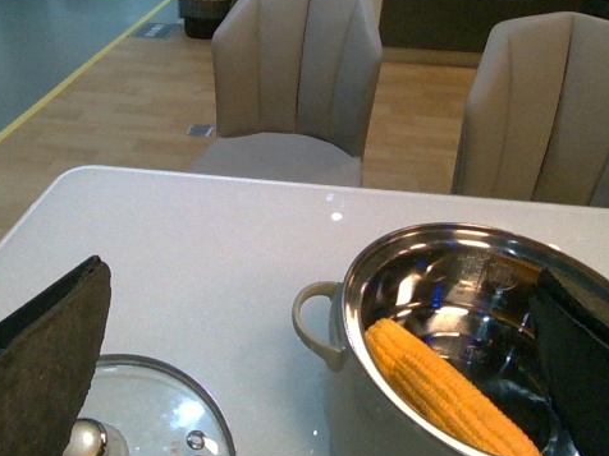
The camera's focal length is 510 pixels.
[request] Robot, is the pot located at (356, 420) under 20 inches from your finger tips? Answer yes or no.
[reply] yes
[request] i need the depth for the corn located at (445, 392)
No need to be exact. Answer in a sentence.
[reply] As far as I can tell, the corn located at (445, 392) is 13 inches from the camera.
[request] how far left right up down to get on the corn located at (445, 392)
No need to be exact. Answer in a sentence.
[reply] Relative to where the gripper currently aims, the corn located at (445, 392) lies 4 inches right and 9 inches down.
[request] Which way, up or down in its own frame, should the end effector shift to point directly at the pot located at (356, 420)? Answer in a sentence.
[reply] For pointing at the pot located at (356, 420), the required vertical shift in gripper coordinates is down.
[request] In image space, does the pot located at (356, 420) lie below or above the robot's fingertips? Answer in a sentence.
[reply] The pot located at (356, 420) appears below the robot's fingertips in the picture.
